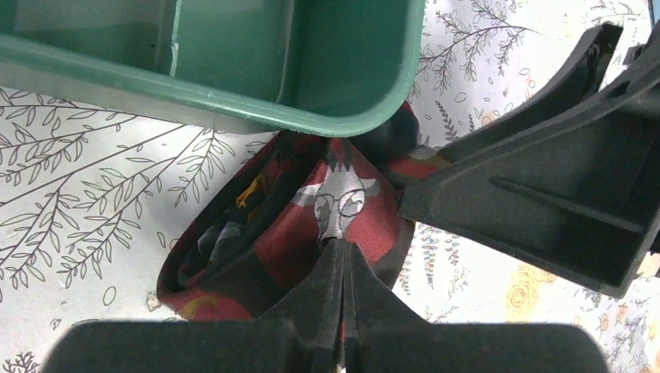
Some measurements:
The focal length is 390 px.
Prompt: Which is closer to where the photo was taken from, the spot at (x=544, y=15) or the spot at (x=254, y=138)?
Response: spot at (x=254, y=138)

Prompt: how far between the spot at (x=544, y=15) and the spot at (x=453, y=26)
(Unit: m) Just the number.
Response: 0.094

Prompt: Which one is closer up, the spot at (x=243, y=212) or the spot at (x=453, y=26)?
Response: spot at (x=243, y=212)

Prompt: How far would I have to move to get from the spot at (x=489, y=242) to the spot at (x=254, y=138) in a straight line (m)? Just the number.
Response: 0.109

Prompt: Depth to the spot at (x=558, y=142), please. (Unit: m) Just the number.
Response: 0.131

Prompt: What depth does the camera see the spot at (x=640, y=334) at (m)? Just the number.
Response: 0.349

